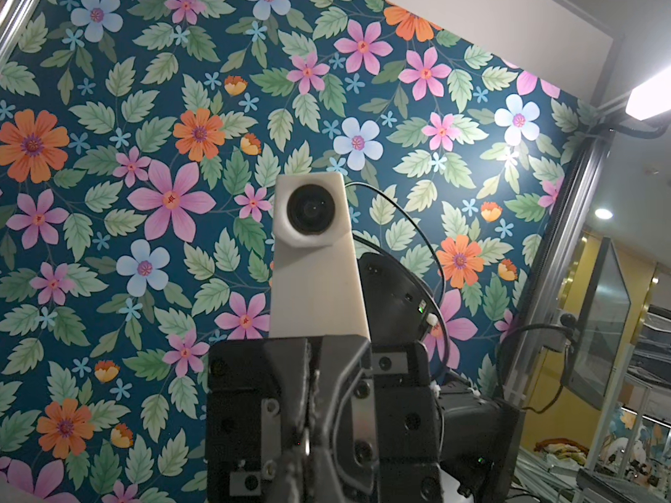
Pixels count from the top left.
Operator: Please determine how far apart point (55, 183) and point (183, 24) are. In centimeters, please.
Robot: 34
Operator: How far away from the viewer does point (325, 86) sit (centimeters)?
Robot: 73
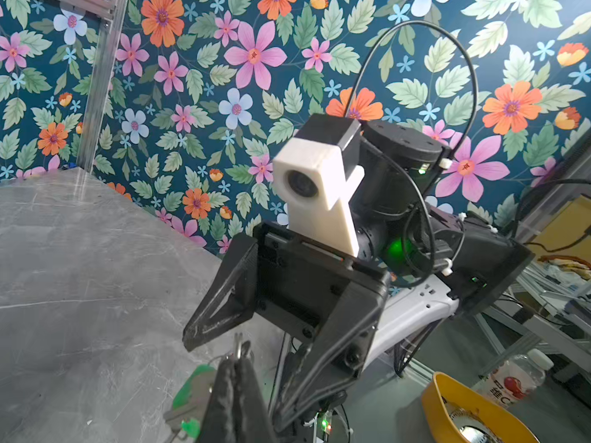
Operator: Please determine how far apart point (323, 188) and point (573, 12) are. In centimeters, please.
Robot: 67
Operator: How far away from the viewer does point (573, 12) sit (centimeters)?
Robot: 57
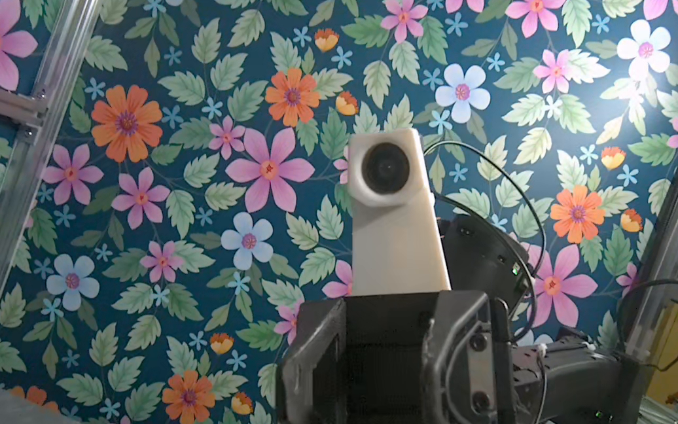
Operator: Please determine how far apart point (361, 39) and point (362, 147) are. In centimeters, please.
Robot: 58
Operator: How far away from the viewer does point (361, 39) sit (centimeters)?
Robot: 74
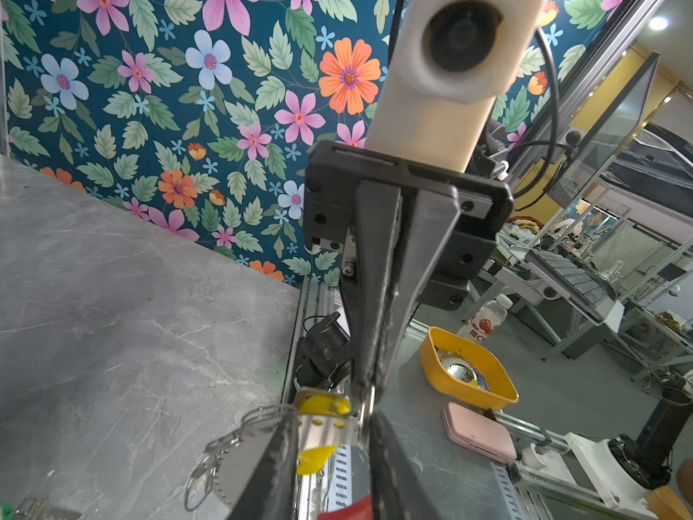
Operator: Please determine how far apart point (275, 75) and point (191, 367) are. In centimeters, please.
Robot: 52
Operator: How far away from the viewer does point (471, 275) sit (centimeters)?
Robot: 17
